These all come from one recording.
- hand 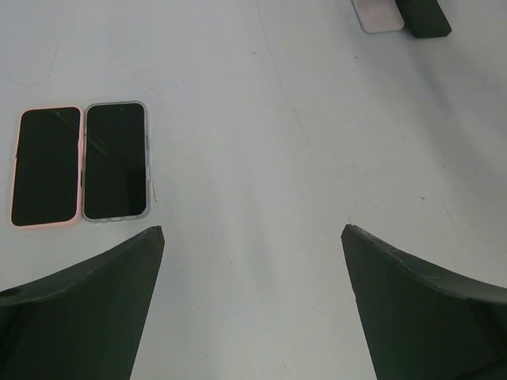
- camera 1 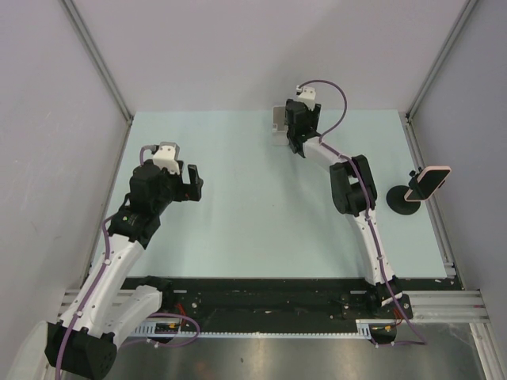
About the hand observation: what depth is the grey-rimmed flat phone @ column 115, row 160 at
Roughly 36.6 cm.

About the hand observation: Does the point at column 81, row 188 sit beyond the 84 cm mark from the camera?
No.

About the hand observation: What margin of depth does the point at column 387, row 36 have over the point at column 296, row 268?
Roughly 11.1 cm.

